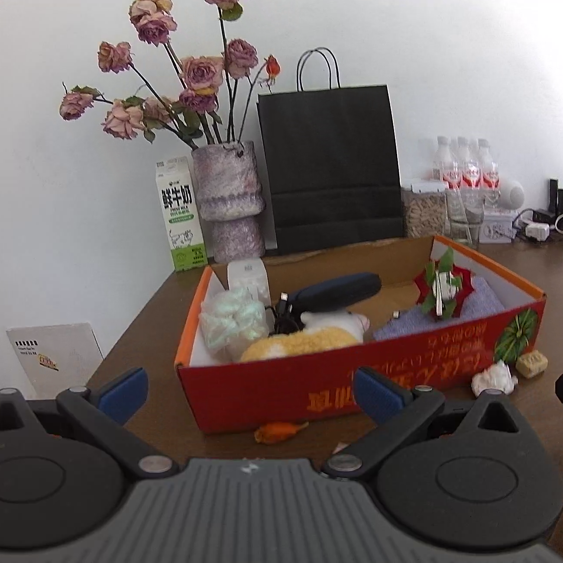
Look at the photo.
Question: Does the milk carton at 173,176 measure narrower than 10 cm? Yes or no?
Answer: yes

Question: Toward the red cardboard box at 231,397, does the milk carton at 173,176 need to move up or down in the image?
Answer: down

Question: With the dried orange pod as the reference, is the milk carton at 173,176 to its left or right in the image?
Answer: left

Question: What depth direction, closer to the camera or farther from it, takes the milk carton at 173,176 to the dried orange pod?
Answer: closer

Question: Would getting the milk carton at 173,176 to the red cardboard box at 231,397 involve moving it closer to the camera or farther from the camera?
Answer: closer

